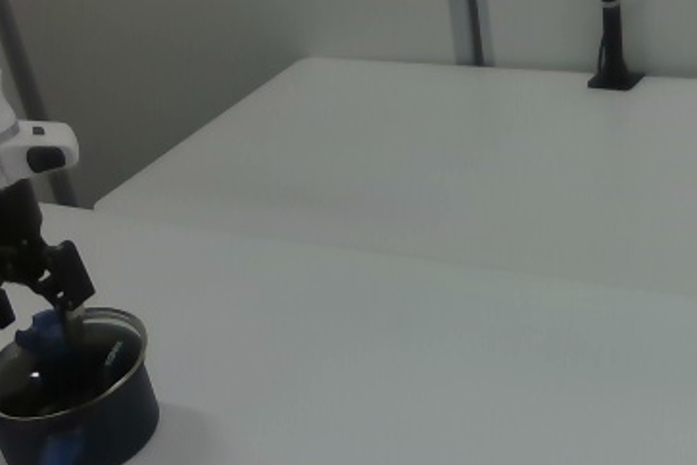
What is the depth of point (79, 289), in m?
1.118
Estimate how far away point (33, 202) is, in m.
1.094
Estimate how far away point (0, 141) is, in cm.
103.5
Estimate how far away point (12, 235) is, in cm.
107.8
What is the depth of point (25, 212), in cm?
108.2
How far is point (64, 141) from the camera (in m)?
1.064
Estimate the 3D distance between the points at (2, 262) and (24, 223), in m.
0.059
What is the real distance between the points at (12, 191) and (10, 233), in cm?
3.9
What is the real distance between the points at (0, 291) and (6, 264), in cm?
8.2
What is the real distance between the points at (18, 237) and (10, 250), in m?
0.029
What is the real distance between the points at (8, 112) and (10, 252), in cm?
13.7
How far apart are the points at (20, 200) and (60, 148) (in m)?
0.063
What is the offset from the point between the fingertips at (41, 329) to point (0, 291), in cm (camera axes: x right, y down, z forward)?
-4.2, -3.9, 0.4
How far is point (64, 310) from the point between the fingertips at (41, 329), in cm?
6.2
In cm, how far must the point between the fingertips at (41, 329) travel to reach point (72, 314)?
6.4
